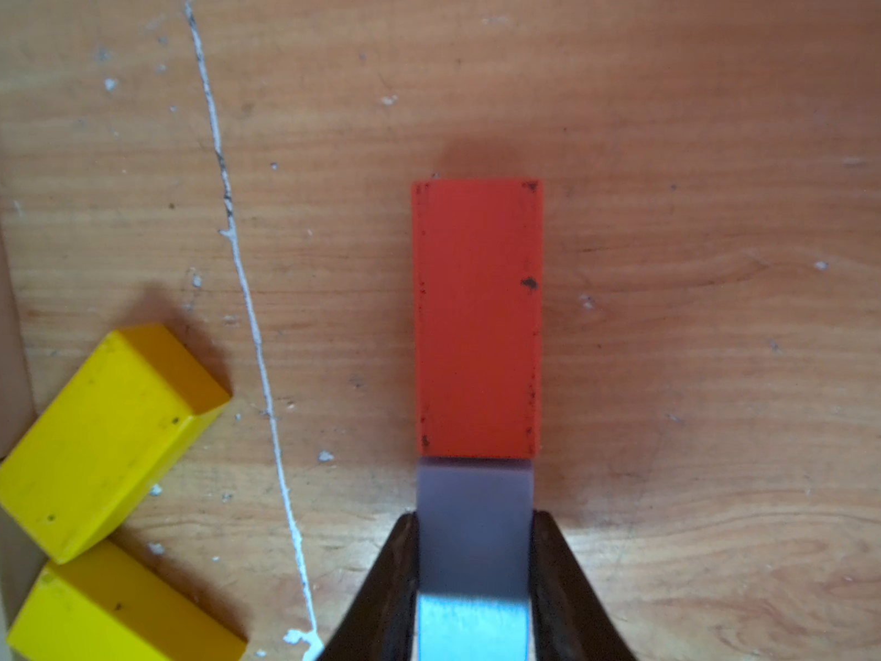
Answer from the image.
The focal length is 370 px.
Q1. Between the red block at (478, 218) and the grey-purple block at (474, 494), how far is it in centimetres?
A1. 5.8

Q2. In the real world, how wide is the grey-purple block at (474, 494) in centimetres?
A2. 2.6

